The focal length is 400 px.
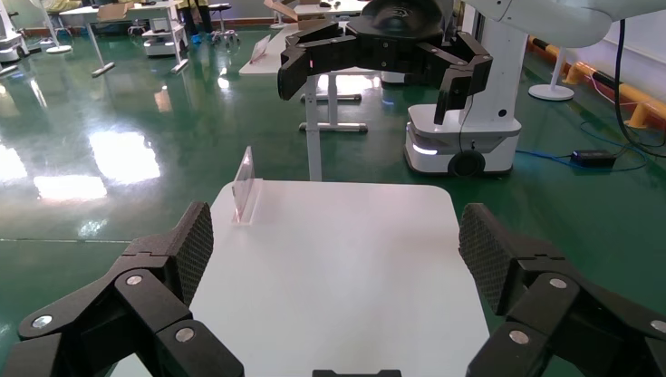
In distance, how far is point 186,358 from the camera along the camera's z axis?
7.8cm

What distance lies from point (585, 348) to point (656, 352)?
0.019 metres

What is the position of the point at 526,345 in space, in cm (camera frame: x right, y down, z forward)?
(4.0, 3.3, 8.2)

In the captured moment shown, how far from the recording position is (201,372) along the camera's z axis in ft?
0.245

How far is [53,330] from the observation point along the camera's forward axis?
0.086 m

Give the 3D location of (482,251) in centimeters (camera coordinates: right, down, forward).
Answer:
(5.3, 2.2, 14.1)

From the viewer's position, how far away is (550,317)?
9.2 cm

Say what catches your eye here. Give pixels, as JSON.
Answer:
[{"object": "small clear acrylic stand", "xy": [244, 185]}]

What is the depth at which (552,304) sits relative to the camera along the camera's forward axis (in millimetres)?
97

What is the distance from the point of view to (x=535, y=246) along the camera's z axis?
12.8 cm

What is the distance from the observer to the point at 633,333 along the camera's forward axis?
0.310 feet

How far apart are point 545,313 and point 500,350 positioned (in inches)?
0.81

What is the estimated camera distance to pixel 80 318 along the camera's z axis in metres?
0.092
